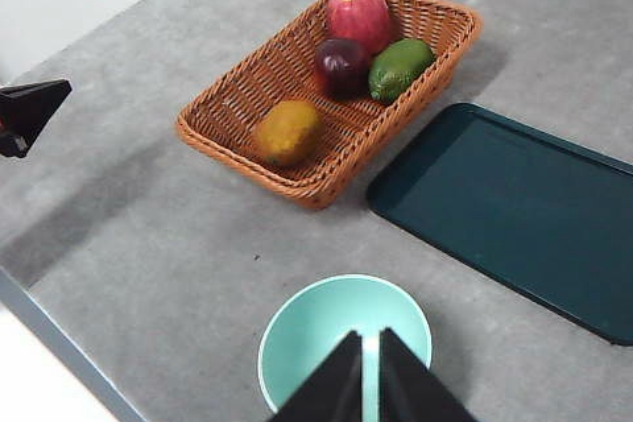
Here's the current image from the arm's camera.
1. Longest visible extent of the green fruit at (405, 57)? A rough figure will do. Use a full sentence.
A ruler laid along the green fruit at (405, 57) would read about 7cm.
